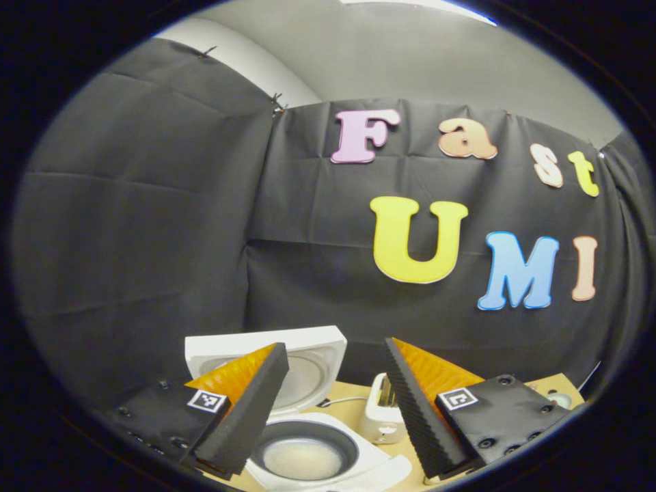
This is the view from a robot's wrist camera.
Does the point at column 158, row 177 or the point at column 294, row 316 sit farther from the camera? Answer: point at column 294, row 316
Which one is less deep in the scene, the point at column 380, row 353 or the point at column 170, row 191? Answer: point at column 170, row 191
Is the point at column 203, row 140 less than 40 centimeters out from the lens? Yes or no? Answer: No.
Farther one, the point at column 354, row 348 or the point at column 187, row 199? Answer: point at column 354, row 348
